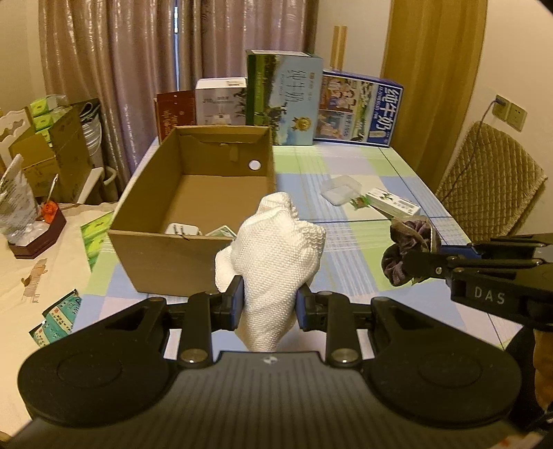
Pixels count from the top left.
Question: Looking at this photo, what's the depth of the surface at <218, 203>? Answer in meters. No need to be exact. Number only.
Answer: 0.53

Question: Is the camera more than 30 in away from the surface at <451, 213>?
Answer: yes

